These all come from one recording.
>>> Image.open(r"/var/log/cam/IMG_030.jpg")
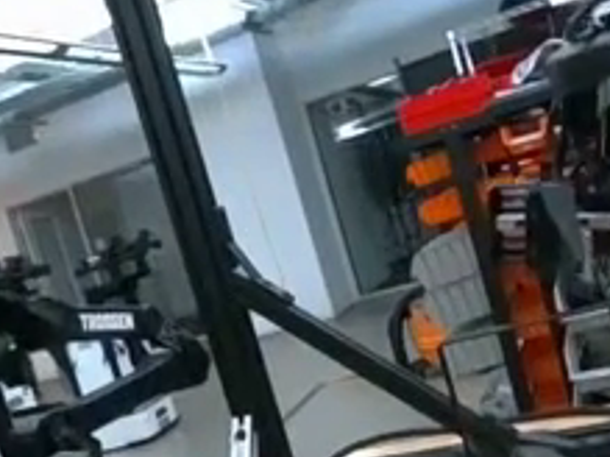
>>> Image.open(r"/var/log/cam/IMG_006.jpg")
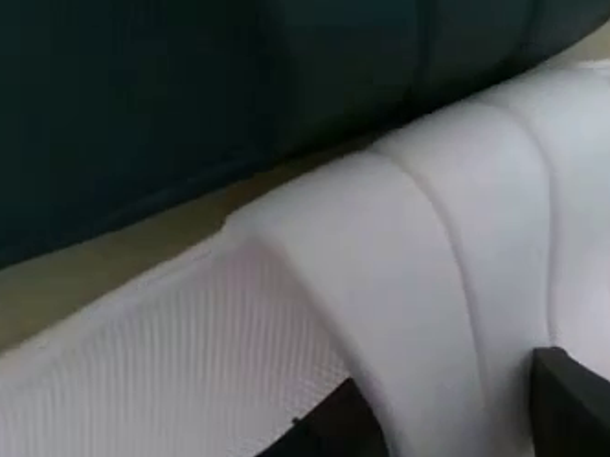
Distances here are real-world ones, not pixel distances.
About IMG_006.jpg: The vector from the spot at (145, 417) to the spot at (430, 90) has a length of 0.1 meters.
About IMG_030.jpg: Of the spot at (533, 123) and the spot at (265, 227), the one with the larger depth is the spot at (265, 227).
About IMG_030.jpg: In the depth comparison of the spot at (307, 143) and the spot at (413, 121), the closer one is the spot at (413, 121).
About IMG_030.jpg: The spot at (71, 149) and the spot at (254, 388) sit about 4.1 meters from each other.
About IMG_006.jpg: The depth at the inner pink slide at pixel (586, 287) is 0.1 meters.
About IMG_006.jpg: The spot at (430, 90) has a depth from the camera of 0.1 meters.
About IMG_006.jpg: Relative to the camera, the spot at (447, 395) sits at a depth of 0.1 meters.
